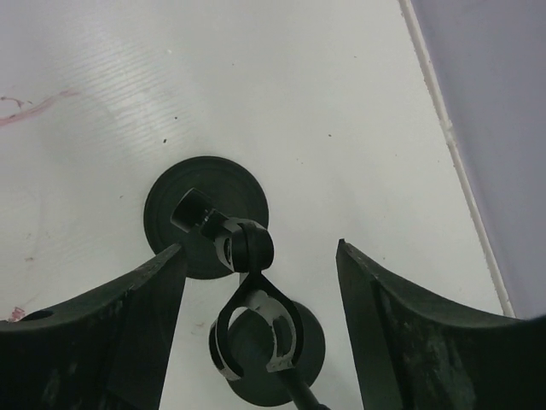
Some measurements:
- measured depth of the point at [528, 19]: 28.6 centimeters.
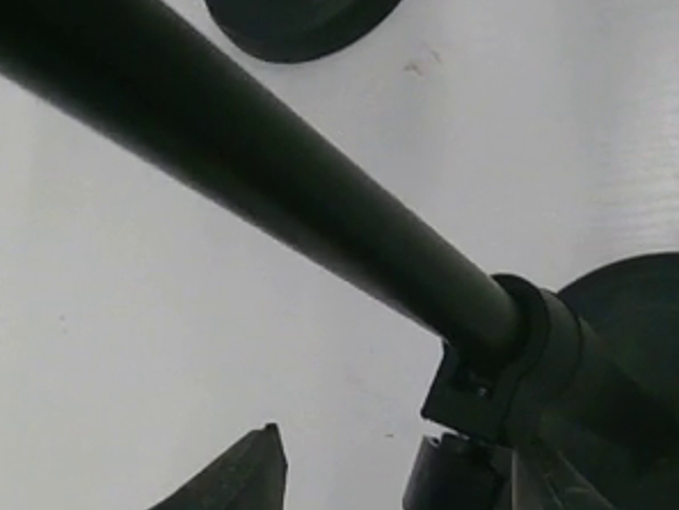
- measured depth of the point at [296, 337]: 34.7 centimeters.
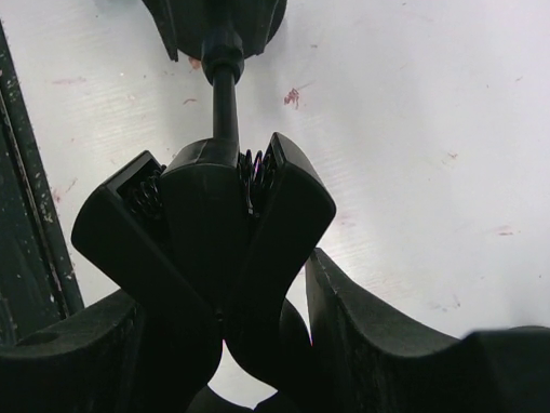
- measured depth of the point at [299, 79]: 37.9 centimeters.
